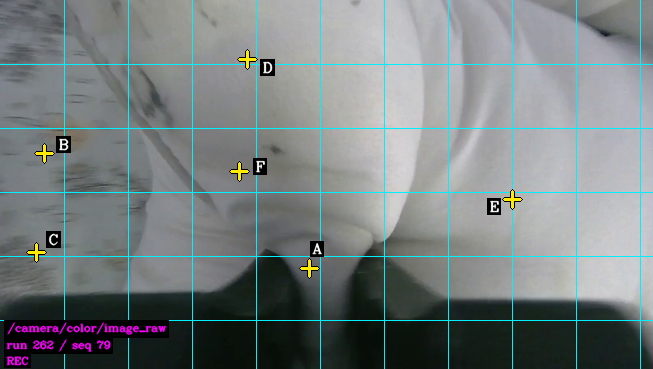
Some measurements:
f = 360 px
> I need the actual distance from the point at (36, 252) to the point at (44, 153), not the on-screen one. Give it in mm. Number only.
47
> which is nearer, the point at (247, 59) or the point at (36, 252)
point at (247, 59)
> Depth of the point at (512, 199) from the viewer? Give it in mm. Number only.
181
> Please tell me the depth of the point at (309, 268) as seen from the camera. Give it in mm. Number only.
98
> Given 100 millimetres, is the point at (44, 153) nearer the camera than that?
no
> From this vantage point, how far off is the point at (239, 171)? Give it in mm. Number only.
113
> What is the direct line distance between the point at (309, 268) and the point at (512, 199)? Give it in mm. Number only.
132
